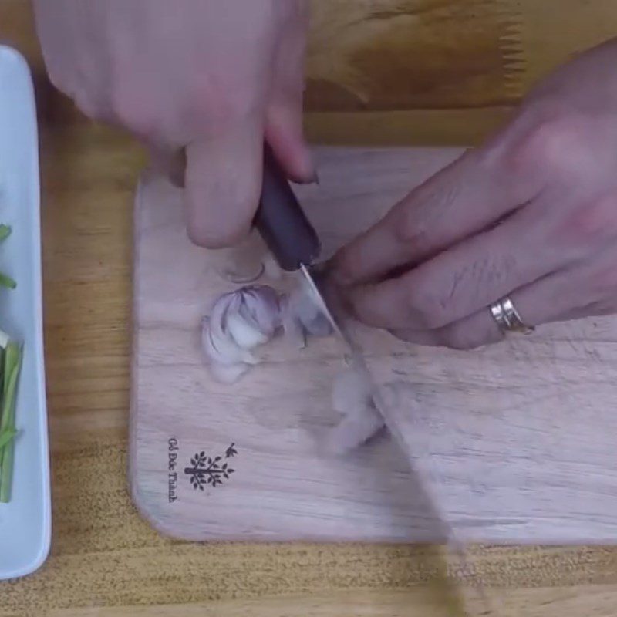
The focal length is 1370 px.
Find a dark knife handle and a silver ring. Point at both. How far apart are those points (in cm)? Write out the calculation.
Dark knife handle: pixel (284, 219), depth ≈ 55.9 cm
Silver ring: pixel (508, 317), depth ≈ 57.2 cm
Offset in the image plane ≈ 10.1 cm
Depth offset = 57.2 - 55.9 = 1.3 cm
Distance = √(offset in the image plane² + depth offset²) = √(10.1² + 1.3²) = 10.2 cm
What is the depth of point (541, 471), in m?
0.635
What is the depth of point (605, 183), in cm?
53.2
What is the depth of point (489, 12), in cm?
71.0
